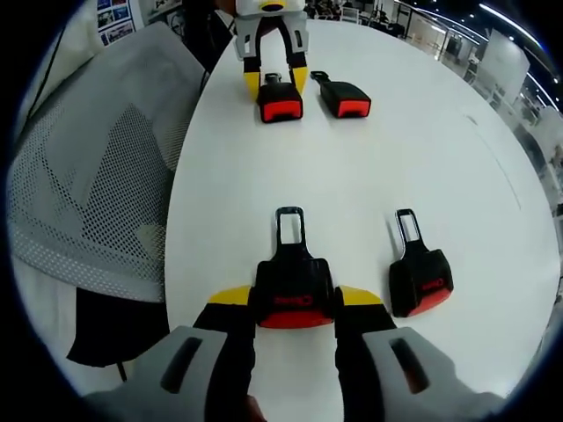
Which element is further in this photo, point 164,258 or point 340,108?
point 340,108

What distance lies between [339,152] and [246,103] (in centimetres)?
16.1

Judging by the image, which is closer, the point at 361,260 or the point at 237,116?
the point at 361,260

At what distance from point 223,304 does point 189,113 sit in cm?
31.1

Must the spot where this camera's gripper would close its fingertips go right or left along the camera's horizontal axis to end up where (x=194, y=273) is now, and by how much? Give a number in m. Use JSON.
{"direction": "left", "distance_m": 0.080}

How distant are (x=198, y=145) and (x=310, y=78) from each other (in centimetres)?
23.8

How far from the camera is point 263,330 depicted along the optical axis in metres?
0.115

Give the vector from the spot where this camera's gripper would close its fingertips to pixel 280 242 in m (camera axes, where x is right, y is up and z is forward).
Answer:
(-0.009, 0.037, 0.015)

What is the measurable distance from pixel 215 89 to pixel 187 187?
228 mm

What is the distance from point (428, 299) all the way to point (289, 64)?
0.293 metres

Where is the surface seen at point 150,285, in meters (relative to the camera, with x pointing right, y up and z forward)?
(-0.119, -0.066, 0.122)

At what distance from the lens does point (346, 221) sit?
0.504 feet

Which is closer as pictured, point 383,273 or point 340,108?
point 383,273

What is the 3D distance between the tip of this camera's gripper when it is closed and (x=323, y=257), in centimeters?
3.8

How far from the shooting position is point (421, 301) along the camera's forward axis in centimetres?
9.4

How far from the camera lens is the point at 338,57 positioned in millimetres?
362

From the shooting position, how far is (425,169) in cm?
18.2

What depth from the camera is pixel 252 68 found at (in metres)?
0.188

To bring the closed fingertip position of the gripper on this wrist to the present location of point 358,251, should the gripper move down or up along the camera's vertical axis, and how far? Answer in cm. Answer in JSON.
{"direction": "up", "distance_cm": 2.9}

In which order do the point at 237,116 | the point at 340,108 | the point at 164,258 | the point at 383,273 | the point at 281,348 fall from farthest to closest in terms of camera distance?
the point at 237,116 → the point at 340,108 → the point at 164,258 → the point at 383,273 → the point at 281,348

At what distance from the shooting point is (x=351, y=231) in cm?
14.9

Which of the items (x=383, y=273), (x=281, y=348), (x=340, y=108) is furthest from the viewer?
(x=340, y=108)

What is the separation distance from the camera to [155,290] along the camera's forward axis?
0.407 ft

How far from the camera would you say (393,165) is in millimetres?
183

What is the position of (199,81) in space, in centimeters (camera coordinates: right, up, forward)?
(-18.5, 27.2, 29.4)

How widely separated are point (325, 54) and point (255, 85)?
339 millimetres

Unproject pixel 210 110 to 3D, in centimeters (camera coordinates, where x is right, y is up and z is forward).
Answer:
(-11.6, 15.2, 24.0)
